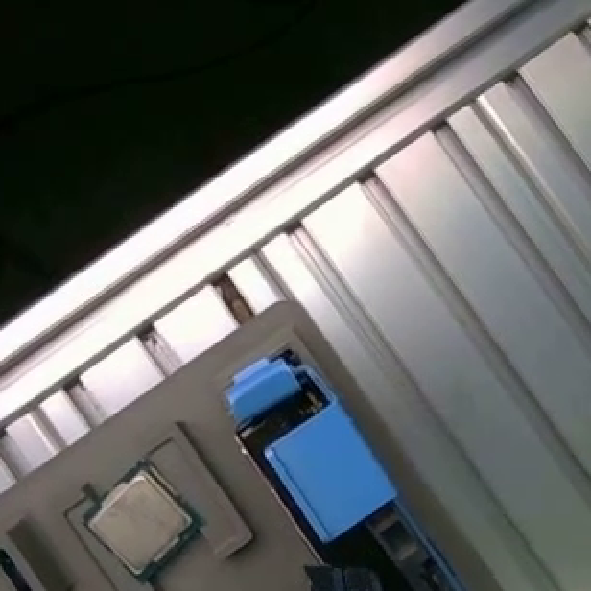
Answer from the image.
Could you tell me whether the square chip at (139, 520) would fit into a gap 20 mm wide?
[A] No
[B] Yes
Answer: [A] No
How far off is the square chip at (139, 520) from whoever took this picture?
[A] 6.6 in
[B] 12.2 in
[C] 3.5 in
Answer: [B] 12.2 in
